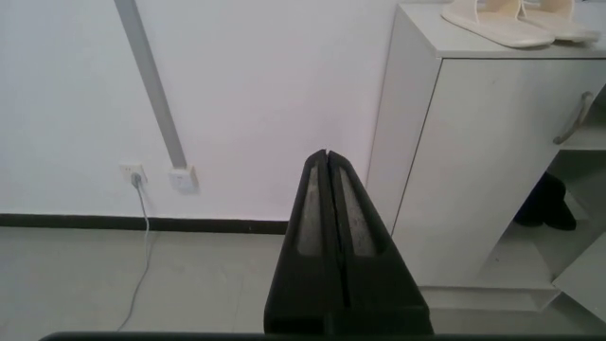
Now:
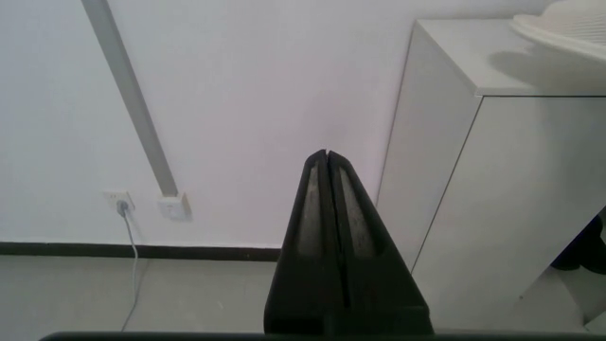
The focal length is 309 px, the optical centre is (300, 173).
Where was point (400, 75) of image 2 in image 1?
[385, 54]
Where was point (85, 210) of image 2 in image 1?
[102, 183]
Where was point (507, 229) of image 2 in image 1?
[475, 181]
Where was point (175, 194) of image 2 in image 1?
[184, 167]
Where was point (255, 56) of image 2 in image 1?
[258, 37]
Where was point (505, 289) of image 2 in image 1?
[478, 242]
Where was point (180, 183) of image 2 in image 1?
[189, 156]
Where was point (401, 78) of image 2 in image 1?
[386, 57]
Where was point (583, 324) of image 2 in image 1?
[551, 281]
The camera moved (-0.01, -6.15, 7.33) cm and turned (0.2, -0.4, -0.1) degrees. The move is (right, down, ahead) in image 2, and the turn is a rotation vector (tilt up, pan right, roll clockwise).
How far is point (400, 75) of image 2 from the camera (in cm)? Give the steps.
Match in image 1: (385, 54)
Lens distortion: small
With the camera's turn undone = (385, 54) rotated by (-0.2, 0.4, 0.1) degrees = (387, 55)
Parallax in y = 55 - 75 = -20 px
Pixels from centre = 55 - 173 = -118 px
Depth = (focal length · move down - pixels from centre · move ahead) / parallax = (309 · (-6.15) - (-118) · 7.33) / (-20) = (-1900.35 - (-864.94)) / (-20) = -1035.41 / (-20) = 51.8 cm
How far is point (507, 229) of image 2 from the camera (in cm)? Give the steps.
Match in image 1: (475, 181)
Lens distortion: small
With the camera's turn undone = (475, 181) rotated by (-0.2, 0.4, 0.1) degrees = (478, 182)
Parallax in y = 182 - 229 = -47 px
Pixels from centre = 182 - 173 = 9 px
Depth = (focal length · move down - pixels from centre · move ahead) / parallax = (309 · (-6.15) - 9 · 7.33) / (-47) = (-1900.35 - 65.97) / (-47) = -1966.32 / (-47) = 41.8 cm
